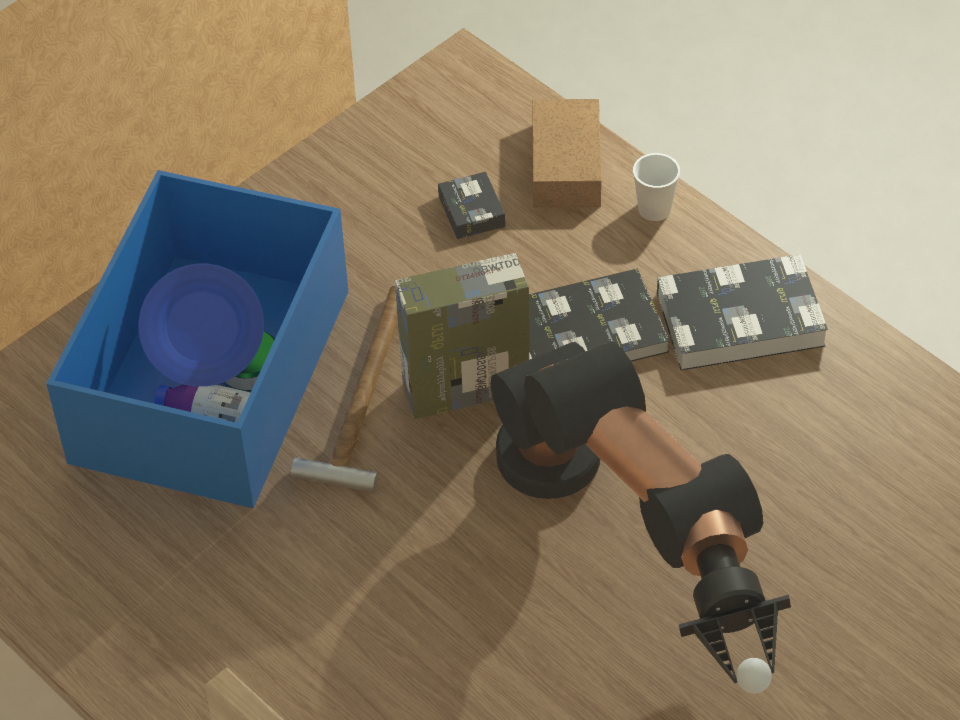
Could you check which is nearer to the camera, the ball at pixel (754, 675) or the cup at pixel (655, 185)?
The ball.
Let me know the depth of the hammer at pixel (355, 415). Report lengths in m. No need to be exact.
3.2 m.
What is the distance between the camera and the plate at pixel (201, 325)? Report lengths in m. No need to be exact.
3.2 m.
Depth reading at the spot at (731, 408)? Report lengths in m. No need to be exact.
3.3 m.
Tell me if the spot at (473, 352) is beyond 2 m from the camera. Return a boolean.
True
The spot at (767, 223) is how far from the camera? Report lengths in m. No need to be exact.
4.3 m.
